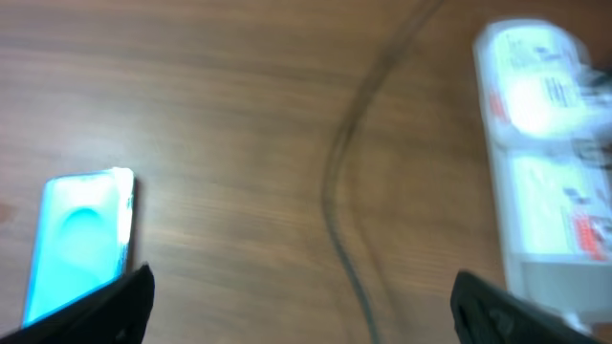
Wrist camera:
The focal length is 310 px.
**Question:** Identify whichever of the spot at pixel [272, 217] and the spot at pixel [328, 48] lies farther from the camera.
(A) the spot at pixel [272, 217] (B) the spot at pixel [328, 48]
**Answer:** (B) the spot at pixel [328, 48]

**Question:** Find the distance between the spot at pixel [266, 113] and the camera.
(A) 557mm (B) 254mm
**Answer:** (B) 254mm

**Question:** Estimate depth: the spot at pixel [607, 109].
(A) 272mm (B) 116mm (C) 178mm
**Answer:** (C) 178mm

